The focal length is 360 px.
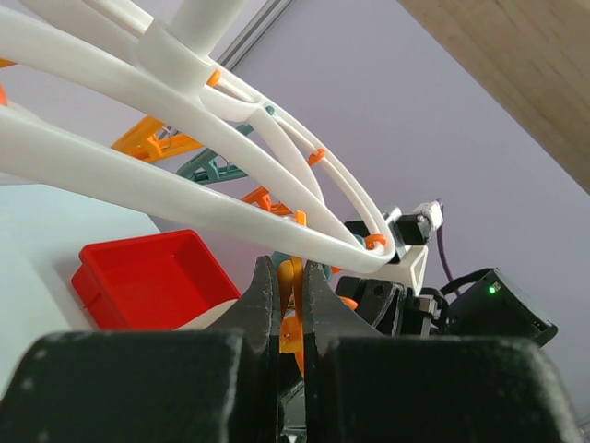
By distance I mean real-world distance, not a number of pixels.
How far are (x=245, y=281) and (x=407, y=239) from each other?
0.620 metres

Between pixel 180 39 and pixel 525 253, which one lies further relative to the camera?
pixel 525 253

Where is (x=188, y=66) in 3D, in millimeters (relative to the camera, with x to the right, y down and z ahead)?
(-33, -46, 106)

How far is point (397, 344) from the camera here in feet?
0.109

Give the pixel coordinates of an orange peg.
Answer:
[291,323]

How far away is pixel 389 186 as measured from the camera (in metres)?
0.710

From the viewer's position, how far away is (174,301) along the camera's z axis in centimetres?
73.3

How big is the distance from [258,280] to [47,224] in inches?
26.34

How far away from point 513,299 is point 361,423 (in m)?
0.296

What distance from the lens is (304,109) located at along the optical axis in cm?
74.5

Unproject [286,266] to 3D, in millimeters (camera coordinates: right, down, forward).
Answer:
(-4, 15, 127)

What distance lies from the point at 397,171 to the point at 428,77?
181 millimetres

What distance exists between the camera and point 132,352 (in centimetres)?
3.3

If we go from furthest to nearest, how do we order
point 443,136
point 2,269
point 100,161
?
point 443,136 > point 2,269 > point 100,161

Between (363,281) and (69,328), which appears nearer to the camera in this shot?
(363,281)

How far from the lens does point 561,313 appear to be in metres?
0.646

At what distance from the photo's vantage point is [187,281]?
2.627ft

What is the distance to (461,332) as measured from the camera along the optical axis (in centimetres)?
27.9

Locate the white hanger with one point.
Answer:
[138,189]
